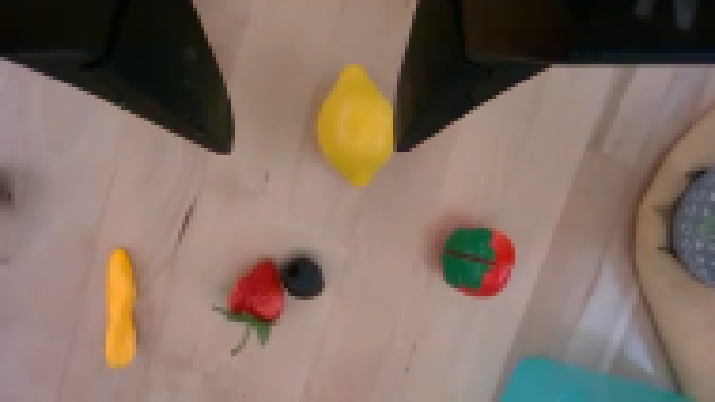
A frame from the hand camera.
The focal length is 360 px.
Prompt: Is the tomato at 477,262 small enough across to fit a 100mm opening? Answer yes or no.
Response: yes

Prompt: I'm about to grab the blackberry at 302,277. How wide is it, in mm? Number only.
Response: 23

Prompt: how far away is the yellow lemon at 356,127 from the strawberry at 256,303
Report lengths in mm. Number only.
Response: 110

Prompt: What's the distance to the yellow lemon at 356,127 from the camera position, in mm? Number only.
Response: 182

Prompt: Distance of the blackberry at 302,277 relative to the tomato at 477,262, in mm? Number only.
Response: 101

